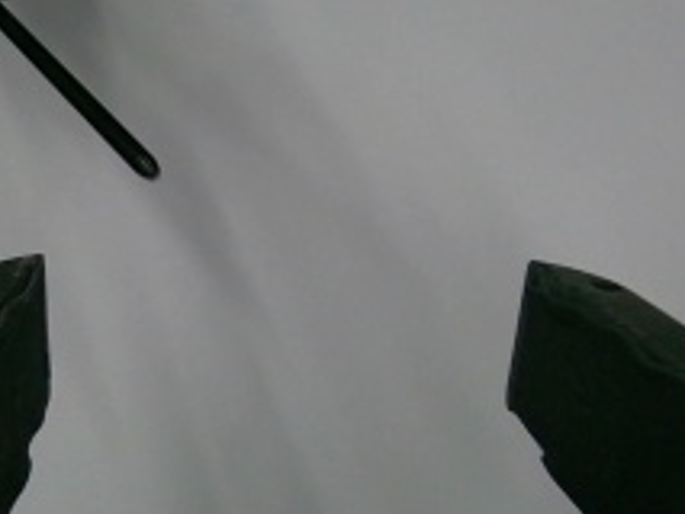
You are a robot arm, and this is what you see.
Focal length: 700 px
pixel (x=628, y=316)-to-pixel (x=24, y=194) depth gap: 0.124 m
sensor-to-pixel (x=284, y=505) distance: 0.185 m
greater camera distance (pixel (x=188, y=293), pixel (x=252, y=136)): pixel (x=252, y=136)
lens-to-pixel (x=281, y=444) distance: 0.192 m
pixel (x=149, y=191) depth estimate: 0.222 m
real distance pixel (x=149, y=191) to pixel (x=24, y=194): 0.041 m
